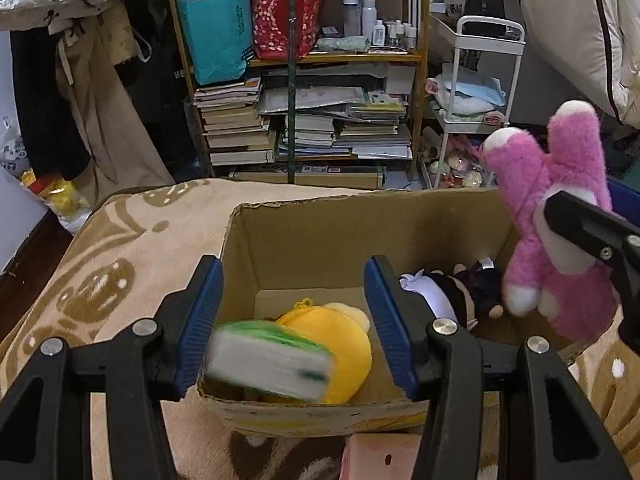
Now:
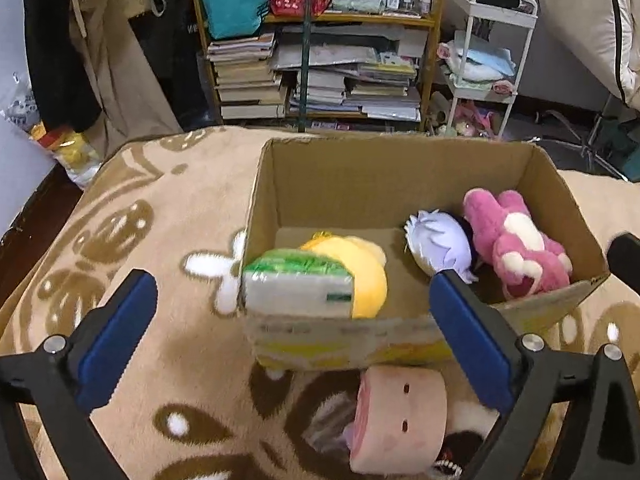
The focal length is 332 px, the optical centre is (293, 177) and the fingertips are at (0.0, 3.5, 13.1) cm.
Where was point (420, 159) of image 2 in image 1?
[400, 217]
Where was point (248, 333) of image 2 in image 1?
[216, 411]
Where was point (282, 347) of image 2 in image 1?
[256, 423]
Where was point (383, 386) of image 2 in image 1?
[364, 459]
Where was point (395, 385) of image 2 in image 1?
[376, 456]
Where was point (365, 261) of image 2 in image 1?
[346, 332]
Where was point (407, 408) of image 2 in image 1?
[389, 479]
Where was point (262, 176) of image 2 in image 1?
[231, 245]
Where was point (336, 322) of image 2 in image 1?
[304, 408]
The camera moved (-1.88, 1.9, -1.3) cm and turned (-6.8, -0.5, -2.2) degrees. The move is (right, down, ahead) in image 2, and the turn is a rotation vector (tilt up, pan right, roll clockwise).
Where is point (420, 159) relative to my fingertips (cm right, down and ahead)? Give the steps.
In image 1: (400, 217)
Lens distortion: too large to triangulate
Depth ≈ 25.3 cm
Right of the camera ≈ 10.2 cm
Down from the camera ≈ -1.5 cm
Offset = (right, down, depth) − fingertips = (10.2, -1.5, 25.3) − (0.0, 3.5, 13.1) = (10.2, -5.0, 12.2) cm
Between the fingers? no
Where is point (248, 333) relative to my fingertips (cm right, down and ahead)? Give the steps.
In image 1: (216, 411)
Lens distortion: too large to triangulate
Depth ≈ 16.2 cm
Right of the camera ≈ -2.4 cm
Down from the camera ≈ 8.3 cm
Offset = (right, down, depth) − fingertips = (-2.4, 8.3, 16.2) − (0.0, 3.5, 13.1) = (-2.4, 4.8, 3.1) cm
Between the fingers? no
